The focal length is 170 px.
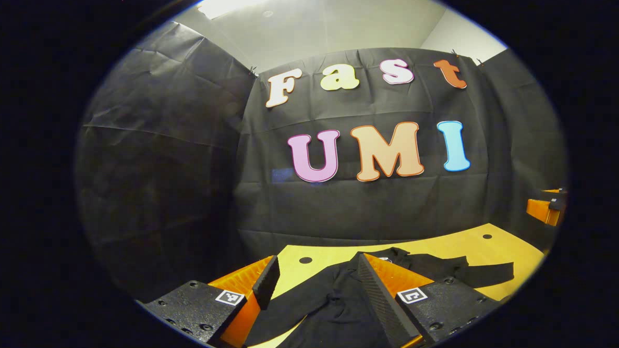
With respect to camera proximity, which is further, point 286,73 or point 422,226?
point 286,73

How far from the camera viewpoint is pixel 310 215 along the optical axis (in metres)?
0.831

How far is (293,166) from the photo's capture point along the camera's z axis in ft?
2.913

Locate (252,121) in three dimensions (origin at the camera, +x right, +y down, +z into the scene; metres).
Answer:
(-0.385, -0.396, 1.004)

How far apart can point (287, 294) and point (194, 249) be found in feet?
1.520

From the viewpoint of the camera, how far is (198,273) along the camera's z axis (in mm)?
467

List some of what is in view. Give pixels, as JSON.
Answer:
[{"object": "wooden table", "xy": [486, 249]}, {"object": "black garment", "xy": [324, 311]}]

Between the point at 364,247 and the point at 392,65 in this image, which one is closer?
the point at 364,247

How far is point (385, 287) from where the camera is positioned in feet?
0.233

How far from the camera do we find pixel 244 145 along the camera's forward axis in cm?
97.4

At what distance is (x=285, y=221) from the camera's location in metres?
0.866

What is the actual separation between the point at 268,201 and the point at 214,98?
72.4 cm

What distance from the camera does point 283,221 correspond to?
2.846 feet

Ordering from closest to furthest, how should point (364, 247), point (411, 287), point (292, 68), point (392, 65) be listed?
1. point (411, 287)
2. point (364, 247)
3. point (392, 65)
4. point (292, 68)

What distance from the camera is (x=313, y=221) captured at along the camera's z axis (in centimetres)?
82.5

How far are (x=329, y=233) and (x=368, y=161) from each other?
0.457m

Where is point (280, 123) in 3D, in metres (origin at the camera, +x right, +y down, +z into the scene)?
(-0.176, -0.345, 0.946)

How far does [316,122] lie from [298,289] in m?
0.850
